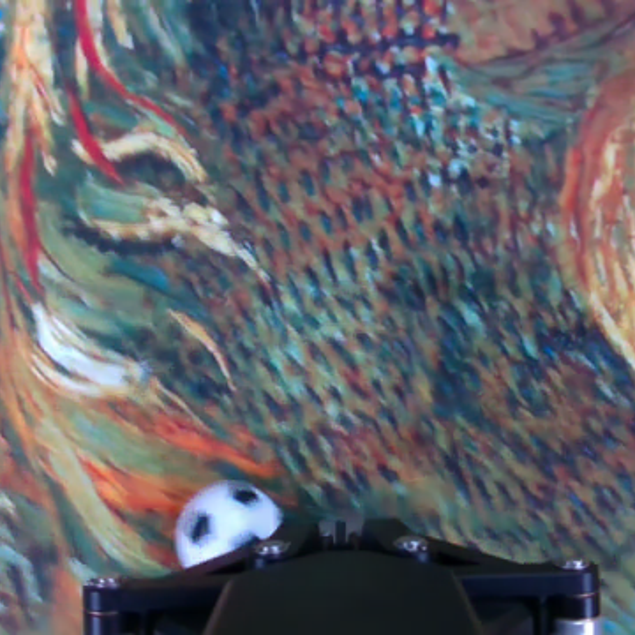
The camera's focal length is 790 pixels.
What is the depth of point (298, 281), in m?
0.29
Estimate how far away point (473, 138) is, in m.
0.28
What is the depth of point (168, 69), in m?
0.28
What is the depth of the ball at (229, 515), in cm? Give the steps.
Actual span ≈ 3.3 cm
Opposite edges: (175, 536), (271, 499)
Span in the image = √((271 − 175)² + (536 − 499)²) = 103 px
Distance = focal length × actual span / span in the image = 790 × 3.3 / 103 = 25.3 cm
